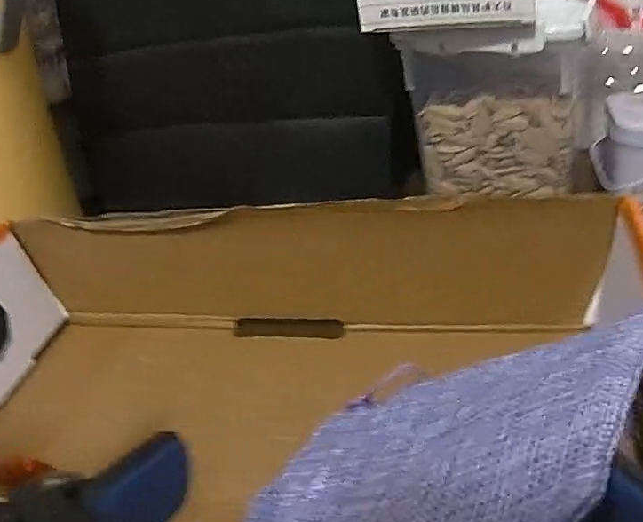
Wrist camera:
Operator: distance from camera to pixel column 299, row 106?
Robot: 43 centimetres
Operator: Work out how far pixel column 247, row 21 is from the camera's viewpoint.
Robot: 42 centimetres
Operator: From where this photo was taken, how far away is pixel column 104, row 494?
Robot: 10 centimetres
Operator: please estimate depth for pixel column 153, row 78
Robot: 46 centimetres
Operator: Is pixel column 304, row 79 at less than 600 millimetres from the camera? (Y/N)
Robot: Y
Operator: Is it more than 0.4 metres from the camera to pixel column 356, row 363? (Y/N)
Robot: N
